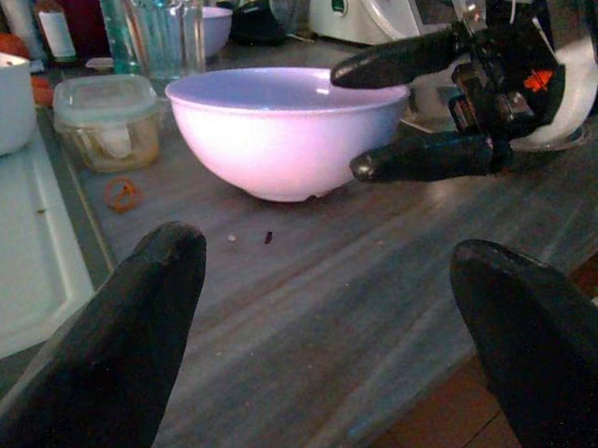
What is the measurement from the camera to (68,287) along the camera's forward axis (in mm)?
155

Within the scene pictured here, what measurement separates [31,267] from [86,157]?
118mm

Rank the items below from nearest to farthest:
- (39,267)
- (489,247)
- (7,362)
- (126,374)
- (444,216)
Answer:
1. (126,374)
2. (489,247)
3. (7,362)
4. (39,267)
5. (444,216)

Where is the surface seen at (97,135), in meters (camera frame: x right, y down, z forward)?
(-0.132, -0.058, 0.249)

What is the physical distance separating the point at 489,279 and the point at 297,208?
0.163 meters

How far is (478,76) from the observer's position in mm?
201

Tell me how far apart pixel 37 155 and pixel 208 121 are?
0.446ft

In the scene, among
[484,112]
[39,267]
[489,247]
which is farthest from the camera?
[484,112]

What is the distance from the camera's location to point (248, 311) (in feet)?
0.566

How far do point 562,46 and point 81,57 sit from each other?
1.835 feet

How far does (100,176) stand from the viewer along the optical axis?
264mm

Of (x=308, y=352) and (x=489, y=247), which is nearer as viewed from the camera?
(x=489, y=247)

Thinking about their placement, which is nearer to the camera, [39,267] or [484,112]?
[39,267]

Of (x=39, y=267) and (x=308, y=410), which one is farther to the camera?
(x=39, y=267)

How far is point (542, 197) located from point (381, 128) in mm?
144

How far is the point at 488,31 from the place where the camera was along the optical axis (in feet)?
0.642

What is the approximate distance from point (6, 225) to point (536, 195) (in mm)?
320

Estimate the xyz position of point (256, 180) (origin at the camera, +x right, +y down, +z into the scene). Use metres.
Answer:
(-0.023, -0.024, 0.206)

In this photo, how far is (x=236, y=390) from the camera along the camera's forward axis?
5.60 inches

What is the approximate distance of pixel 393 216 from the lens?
0.769 ft

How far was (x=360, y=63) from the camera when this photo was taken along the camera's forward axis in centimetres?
22.0

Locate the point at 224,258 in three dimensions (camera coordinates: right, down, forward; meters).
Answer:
(-0.040, 0.018, 0.201)

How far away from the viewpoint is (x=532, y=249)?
212mm
